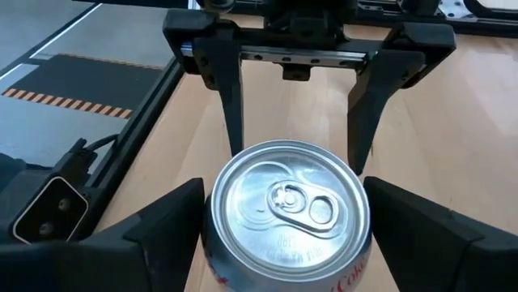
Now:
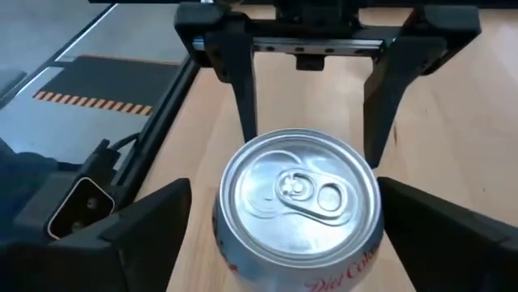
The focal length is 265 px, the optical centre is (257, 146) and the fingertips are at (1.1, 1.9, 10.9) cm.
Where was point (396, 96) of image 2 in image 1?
[378, 107]
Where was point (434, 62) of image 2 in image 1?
[413, 75]
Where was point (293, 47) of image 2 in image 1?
[280, 56]
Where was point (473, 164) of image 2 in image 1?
[442, 175]
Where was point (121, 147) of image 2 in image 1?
[99, 147]
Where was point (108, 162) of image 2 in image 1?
[83, 162]
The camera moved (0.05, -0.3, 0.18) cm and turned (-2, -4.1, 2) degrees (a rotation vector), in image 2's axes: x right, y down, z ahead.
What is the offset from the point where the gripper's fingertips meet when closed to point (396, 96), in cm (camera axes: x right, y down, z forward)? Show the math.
In image 1: (378, 107)
Lens distortion: small
With the camera's turn undone = (378, 107) rotated by (2, 4.1, -2) degrees = (401, 91)
Shift in x = 401 - 396 = 5 px, too small to triangulate
Depth ~ 15.7 cm
Right of the camera = (x - centre x) * depth / focal length = (396 - 257) * 15.7 / 265 = 8.2 cm
Down from the camera = (y - centre y) * depth / focal length = (96 - 146) * 15.7 / 265 = -3.0 cm
From the fingertips = (right, down, depth) - fingertips = (8.2, -3.0, 15.7) - (1.1, 1.9, 10.9) = (7.1, -4.9, 4.8) cm
Between the fingers? no
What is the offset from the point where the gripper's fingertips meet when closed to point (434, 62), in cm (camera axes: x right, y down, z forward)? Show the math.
In image 1: (413, 75)
Lens distortion: small
With the camera's turn undone = (413, 75) rotated by (2, 4.1, -2) degrees = (439, 55)
Shift in y = 55 - 62 = -7 px, too small to triangulate
Depth ~ 16.7 cm
Right of the camera ~ 11.3 cm
Down from the camera ~ -5.4 cm
From the fingertips = (right, down, depth) - fingertips = (11.3, -5.4, 16.7) - (1.1, 1.9, 10.9) = (10.2, -7.3, 5.8) cm
Between the fingers? no
